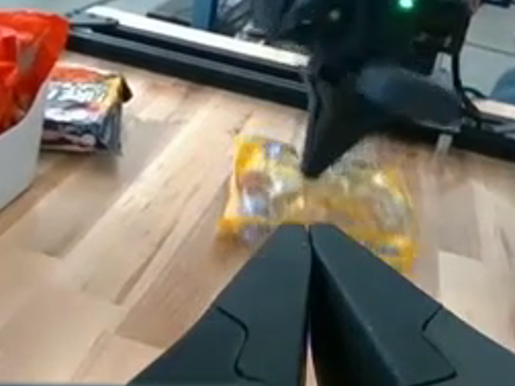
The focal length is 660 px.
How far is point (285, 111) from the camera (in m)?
0.671
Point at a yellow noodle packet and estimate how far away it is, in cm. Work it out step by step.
Position in the image: (356, 199)
Edges: (230, 185), (415, 222)
Apparent span = sqrt((415 - 230)**2 + (222 - 185)**2) = 189 px
Actual span ~ 13.2 cm
Depth = focal length * actual span / apparent span = 660 * 13.2 / 189 = 46.1 cm
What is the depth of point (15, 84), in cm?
39.1
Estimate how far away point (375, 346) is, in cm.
6.9
